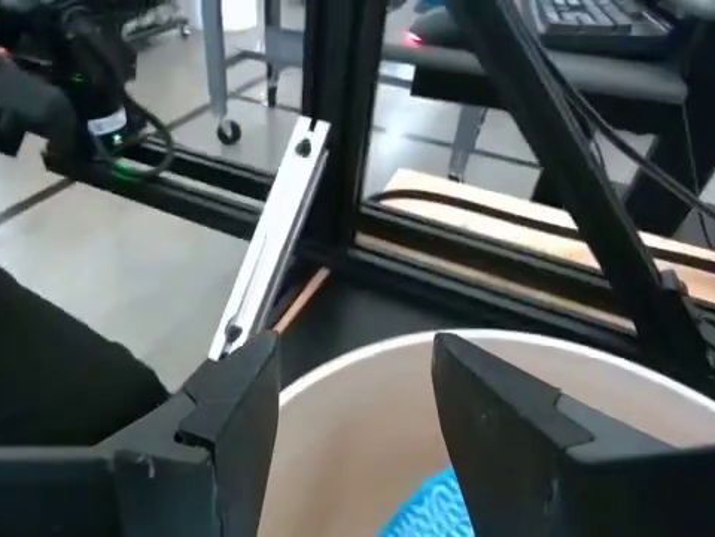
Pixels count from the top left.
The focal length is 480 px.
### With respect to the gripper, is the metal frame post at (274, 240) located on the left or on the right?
Left

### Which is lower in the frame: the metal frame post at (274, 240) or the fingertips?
The fingertips

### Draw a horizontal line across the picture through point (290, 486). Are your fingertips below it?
No

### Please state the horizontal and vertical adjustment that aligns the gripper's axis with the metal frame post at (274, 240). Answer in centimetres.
Left by 2.7 cm and down by 2.6 cm

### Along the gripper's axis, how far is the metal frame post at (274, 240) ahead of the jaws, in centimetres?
Roughly 17.0 cm

